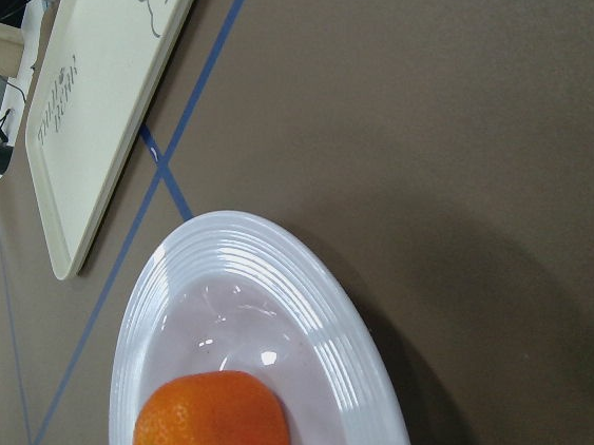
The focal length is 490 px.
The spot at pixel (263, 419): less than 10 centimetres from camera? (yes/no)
no
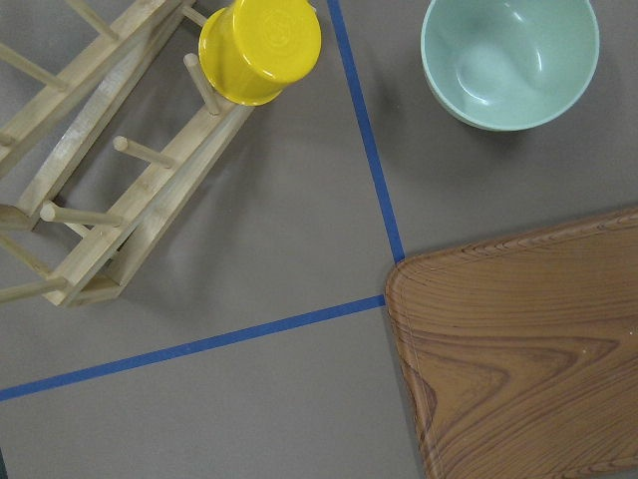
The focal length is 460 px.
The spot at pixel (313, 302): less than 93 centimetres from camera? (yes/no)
yes
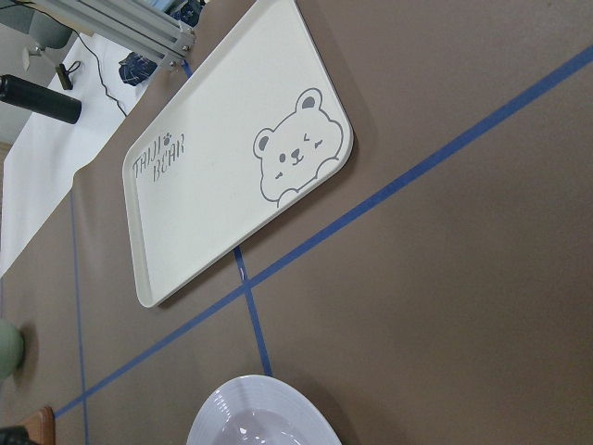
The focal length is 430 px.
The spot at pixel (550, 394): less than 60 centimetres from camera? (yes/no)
yes
